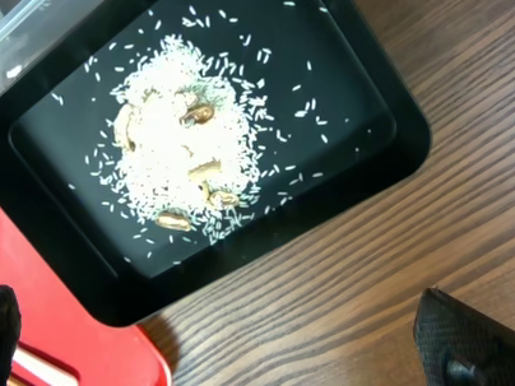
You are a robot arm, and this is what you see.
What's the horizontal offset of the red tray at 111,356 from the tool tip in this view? left: 9.6 cm
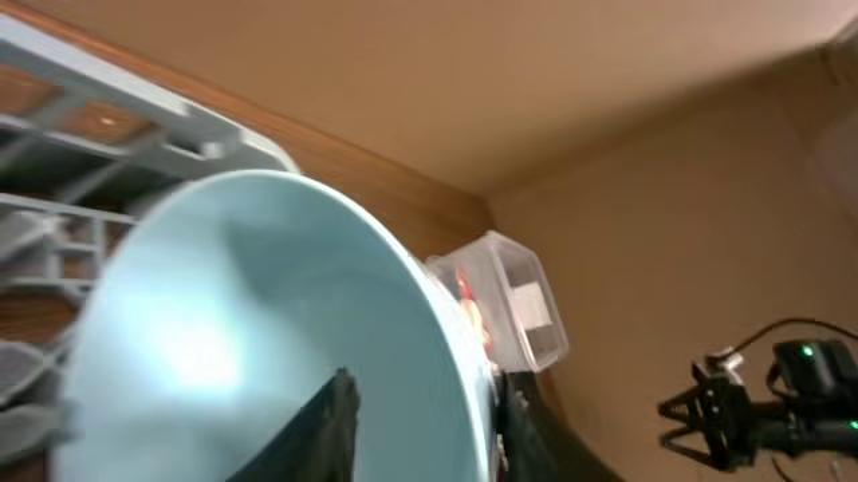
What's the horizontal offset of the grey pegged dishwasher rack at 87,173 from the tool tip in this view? left: 14.8 cm
